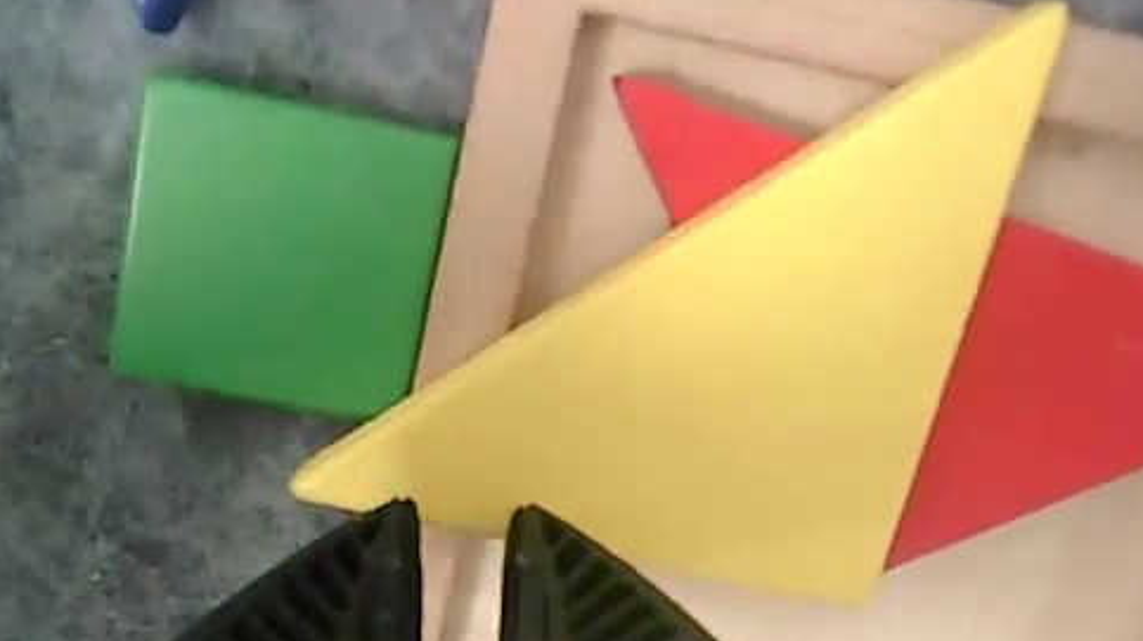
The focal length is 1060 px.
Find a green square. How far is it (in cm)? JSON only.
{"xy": [287, 221], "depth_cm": 12.2}
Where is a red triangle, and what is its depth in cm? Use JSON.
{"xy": [1096, 367], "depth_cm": 12.5}
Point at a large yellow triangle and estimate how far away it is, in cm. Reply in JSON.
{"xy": [718, 410], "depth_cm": 12.1}
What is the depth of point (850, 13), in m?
0.115
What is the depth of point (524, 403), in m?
0.121
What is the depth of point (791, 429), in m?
0.121
